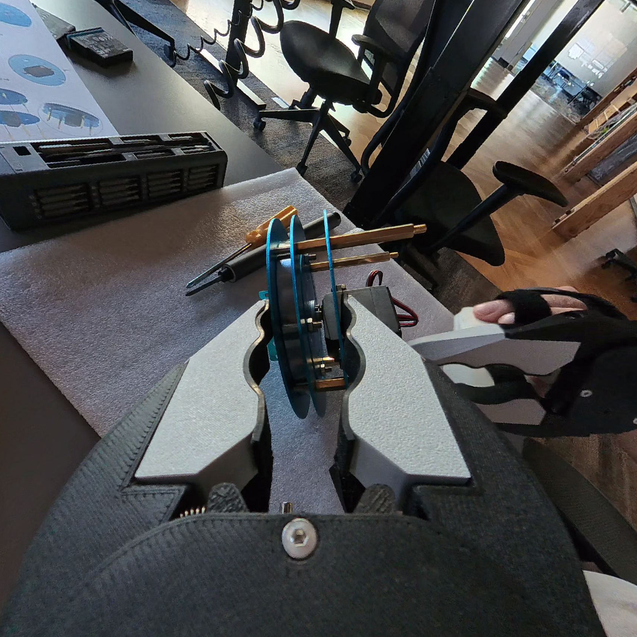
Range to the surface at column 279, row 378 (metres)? about 0.216 m
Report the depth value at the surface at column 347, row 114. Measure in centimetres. about 241.6 cm
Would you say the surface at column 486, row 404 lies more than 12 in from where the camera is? no
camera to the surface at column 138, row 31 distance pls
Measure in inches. about 68.9 in
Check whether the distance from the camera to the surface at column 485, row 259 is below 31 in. no
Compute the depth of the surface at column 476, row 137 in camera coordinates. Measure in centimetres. about 139.2 cm
